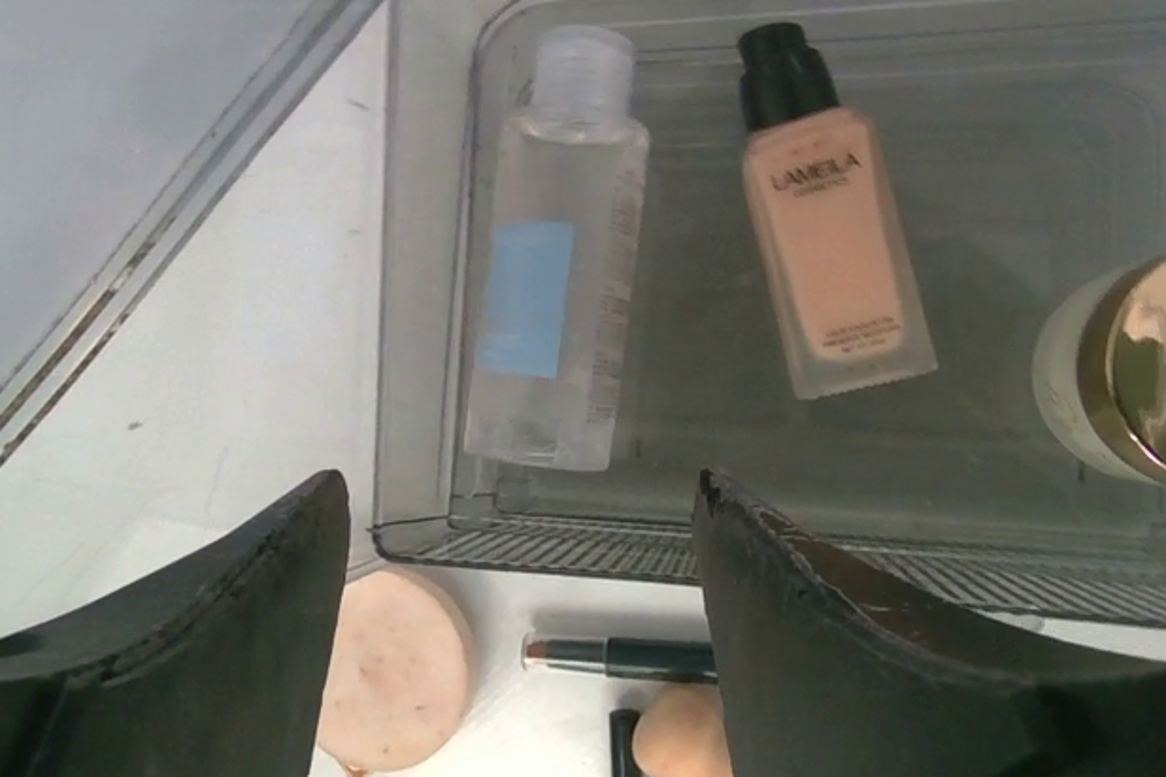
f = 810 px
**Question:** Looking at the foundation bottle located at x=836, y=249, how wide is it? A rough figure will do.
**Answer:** I'd estimate 33 millimetres.

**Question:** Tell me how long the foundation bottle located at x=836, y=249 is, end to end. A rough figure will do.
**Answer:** About 98 millimetres, I think.

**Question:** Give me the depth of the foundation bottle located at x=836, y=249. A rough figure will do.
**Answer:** The camera is 199 millimetres from the foundation bottle located at x=836, y=249.

